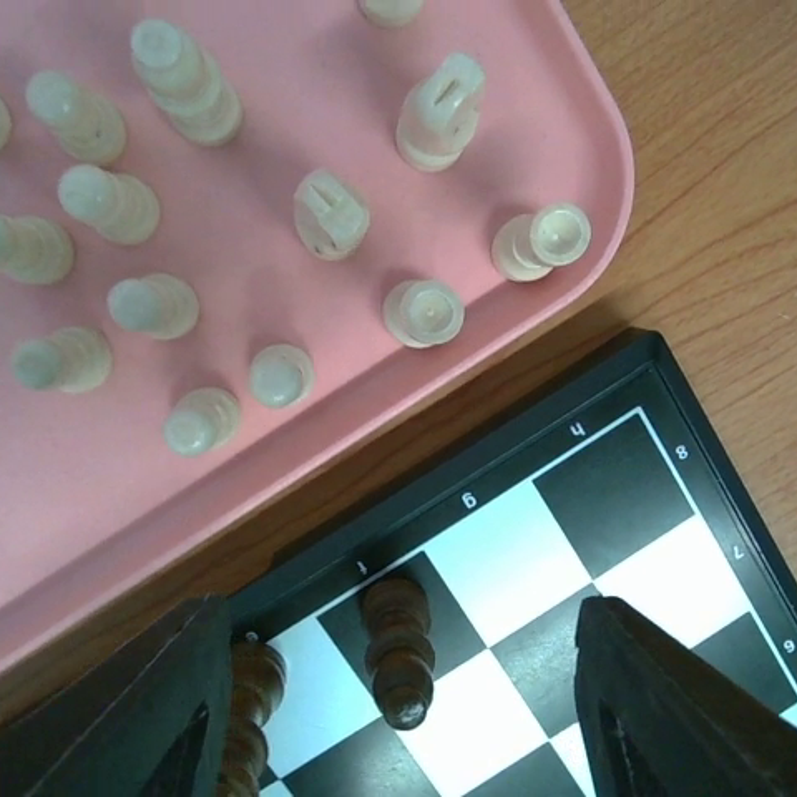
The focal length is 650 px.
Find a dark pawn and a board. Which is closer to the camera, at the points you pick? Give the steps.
Dark pawn: pixel (400, 656), depth ≈ 13.0 cm
Board: pixel (603, 488), depth ≈ 16.2 cm
Compare the depths: 13.0 < 16.2
Closer: dark pawn
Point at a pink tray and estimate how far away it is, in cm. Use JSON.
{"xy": [29, 507], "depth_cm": 16.5}
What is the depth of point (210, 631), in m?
0.087
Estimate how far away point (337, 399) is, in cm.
16.7
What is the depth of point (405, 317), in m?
0.136
